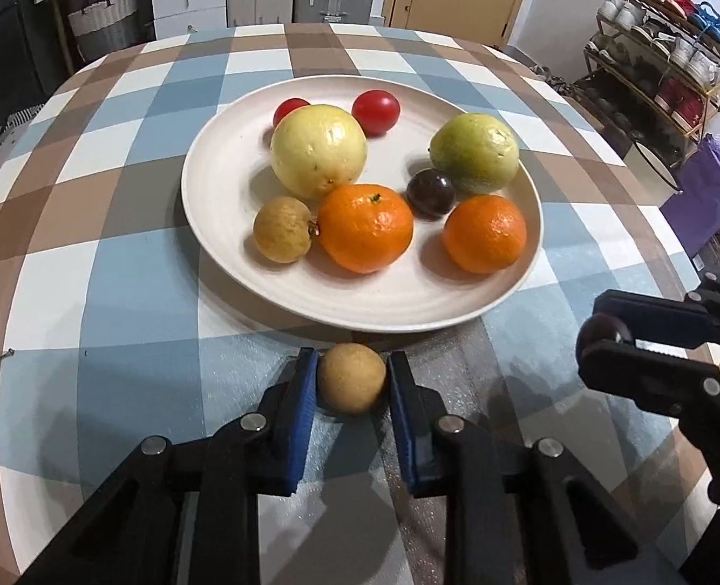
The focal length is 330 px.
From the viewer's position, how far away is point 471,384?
138 millimetres

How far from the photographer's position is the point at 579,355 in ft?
0.327

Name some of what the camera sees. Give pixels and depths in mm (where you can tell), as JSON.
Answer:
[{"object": "plate", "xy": [362, 313]}, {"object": "back tomato", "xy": [289, 107]}, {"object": "yellow guava", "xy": [319, 150], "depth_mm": 132}, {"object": "tan longan", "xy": [351, 378], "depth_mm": 111}]

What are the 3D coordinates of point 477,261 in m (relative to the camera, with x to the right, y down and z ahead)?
(0.052, -0.013, 0.141)

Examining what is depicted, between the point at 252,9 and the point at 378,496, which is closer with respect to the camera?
the point at 378,496

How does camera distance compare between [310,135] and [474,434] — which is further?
[310,135]

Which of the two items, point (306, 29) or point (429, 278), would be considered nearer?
point (429, 278)

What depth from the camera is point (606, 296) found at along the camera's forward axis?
10.6 cm

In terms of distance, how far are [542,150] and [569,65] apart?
2.322m

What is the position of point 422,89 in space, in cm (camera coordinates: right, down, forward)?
(6.2, -19.5, 27.4)

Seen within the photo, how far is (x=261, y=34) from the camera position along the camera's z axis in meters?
0.313

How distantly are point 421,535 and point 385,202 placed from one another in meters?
0.135

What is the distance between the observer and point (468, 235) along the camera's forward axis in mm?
139

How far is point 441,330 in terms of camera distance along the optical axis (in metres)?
0.149

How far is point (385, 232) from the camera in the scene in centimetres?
12.9

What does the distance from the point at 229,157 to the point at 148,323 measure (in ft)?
0.340

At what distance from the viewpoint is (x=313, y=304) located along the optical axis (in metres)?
0.137

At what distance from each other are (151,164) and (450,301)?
20.0 centimetres
